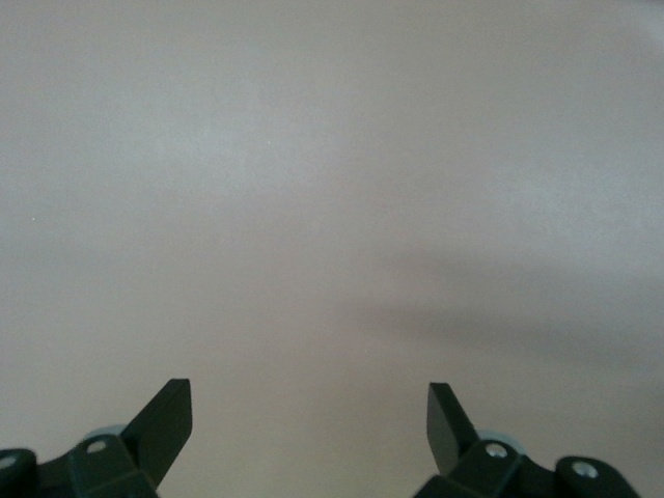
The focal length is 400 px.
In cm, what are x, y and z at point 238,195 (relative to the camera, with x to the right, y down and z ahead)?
(-14.5, -8.7, 60.2)

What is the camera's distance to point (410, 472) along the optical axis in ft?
2.14

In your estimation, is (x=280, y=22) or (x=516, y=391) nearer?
(x=280, y=22)

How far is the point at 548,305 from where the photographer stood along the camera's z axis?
61.2cm

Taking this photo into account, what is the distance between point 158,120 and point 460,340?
0.56 metres

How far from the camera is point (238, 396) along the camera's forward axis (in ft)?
2.11

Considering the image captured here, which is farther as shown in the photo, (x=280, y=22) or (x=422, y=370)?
(x=422, y=370)

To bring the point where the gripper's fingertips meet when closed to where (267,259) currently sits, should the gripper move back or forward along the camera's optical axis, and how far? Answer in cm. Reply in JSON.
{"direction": "forward", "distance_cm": 44.9}

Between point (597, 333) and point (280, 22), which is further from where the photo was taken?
point (597, 333)

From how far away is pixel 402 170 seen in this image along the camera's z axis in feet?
1.94

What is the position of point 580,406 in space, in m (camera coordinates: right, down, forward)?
(0.388, 0.242, 0.630)

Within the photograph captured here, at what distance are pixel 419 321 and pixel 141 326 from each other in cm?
43.6

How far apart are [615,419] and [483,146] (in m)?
0.48

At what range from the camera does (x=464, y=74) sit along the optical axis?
1.879ft

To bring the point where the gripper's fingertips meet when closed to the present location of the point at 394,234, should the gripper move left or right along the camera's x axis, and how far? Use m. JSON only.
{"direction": "right", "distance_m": 0.100}

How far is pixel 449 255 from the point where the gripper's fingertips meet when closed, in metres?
0.48

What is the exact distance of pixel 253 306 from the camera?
2.046ft

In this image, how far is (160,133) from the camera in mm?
594

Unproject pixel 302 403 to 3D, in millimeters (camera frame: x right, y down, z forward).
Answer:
(-52, 239, 642)

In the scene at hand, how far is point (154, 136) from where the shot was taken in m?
0.59

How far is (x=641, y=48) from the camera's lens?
1.845ft

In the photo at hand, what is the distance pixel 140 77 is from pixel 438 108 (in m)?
0.44

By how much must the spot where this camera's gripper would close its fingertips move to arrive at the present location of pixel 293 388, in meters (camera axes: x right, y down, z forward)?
(-0.057, 0.153, 0.475)

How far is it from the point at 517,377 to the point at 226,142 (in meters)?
0.57

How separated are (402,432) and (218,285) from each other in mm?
374
